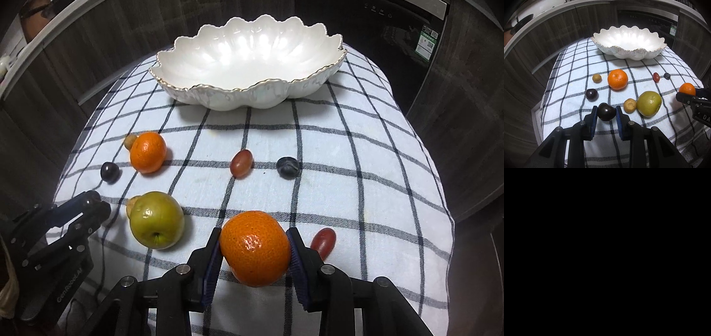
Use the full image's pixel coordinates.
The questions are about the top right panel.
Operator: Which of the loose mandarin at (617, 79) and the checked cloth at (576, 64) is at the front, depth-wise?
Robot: The loose mandarin.
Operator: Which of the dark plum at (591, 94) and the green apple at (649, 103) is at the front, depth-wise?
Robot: The green apple.
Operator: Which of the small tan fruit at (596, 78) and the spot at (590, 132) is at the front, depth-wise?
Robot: The spot at (590, 132).
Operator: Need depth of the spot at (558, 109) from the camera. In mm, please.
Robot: 168 mm.
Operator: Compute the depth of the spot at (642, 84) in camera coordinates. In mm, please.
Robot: 184 mm.
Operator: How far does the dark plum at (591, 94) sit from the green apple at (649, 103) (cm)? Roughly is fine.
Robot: 11 cm.
